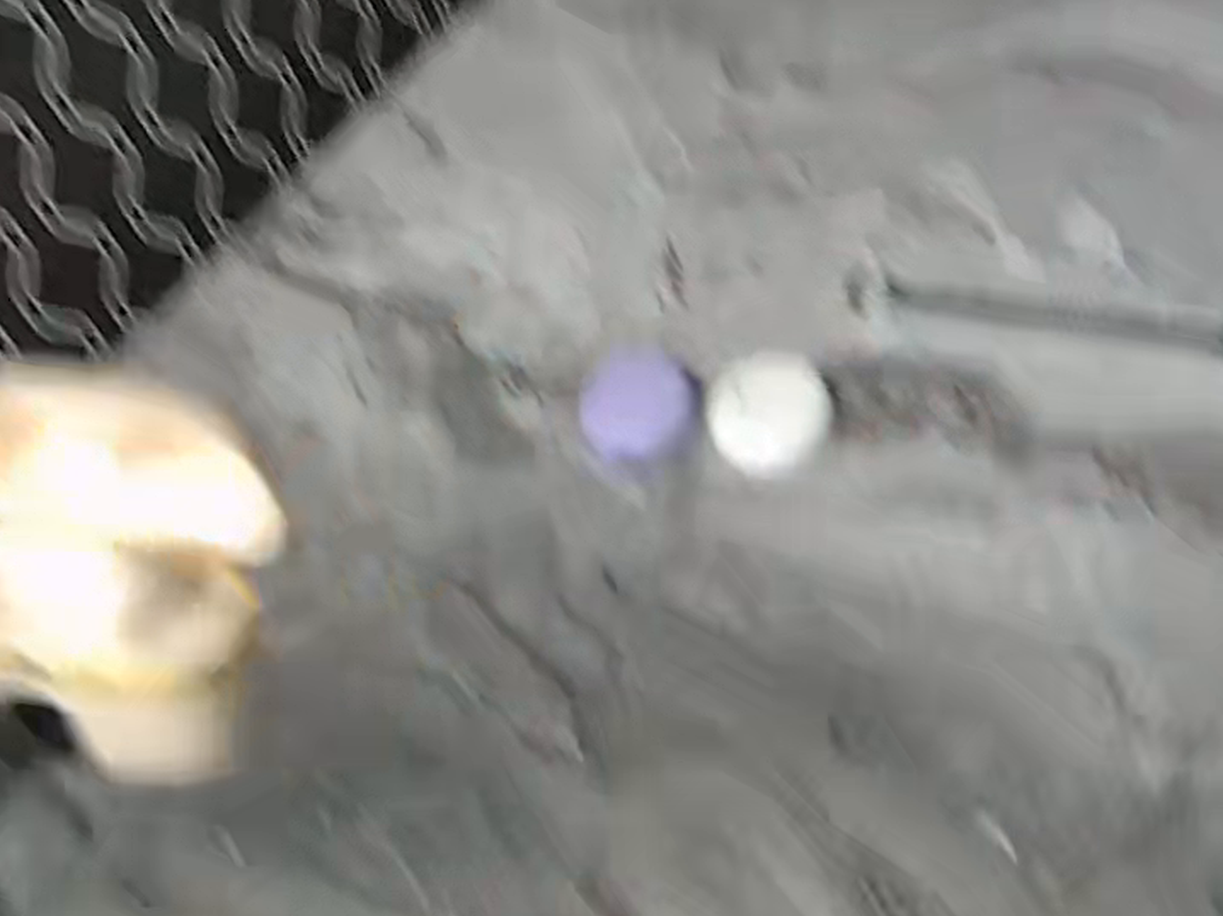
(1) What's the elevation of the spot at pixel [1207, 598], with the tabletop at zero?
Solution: 0.0 centimetres.
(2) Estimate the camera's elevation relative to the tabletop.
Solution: 34.5 centimetres.
